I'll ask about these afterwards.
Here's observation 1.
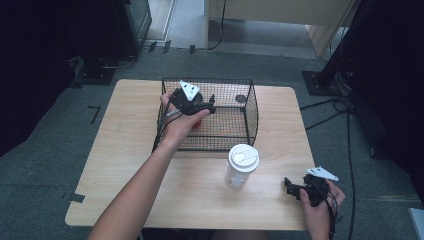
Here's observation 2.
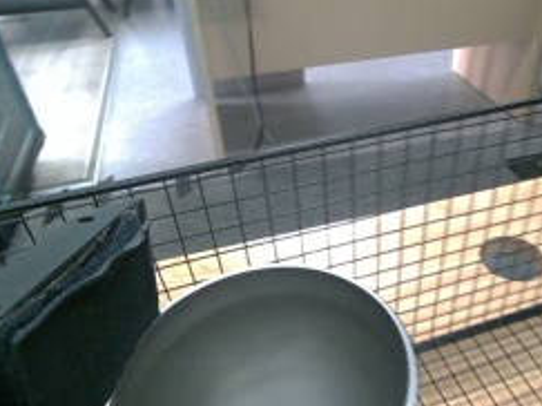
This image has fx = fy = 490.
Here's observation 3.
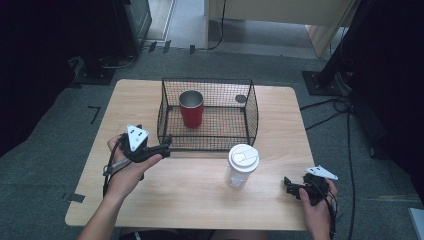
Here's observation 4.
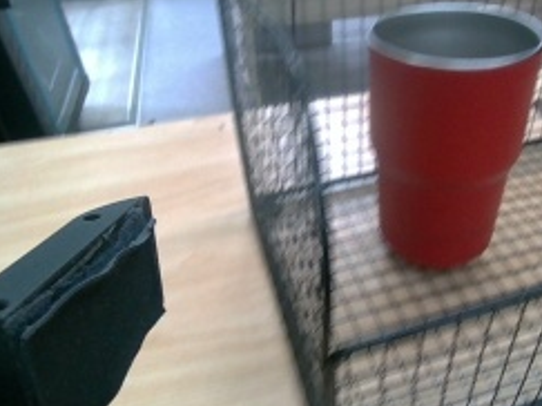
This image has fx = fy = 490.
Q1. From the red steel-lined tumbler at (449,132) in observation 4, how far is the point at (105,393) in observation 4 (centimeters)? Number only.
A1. 18.6

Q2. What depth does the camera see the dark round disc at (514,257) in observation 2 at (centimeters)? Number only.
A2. 34.5

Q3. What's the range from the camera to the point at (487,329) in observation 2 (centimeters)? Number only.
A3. 29.4

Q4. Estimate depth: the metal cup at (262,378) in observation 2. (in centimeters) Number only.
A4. 18.0

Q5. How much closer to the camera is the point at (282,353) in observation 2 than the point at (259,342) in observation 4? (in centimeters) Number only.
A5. 9.4

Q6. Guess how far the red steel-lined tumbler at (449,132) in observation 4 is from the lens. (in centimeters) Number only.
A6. 21.5

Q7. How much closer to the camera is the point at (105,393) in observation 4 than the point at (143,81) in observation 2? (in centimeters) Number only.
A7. 233.7

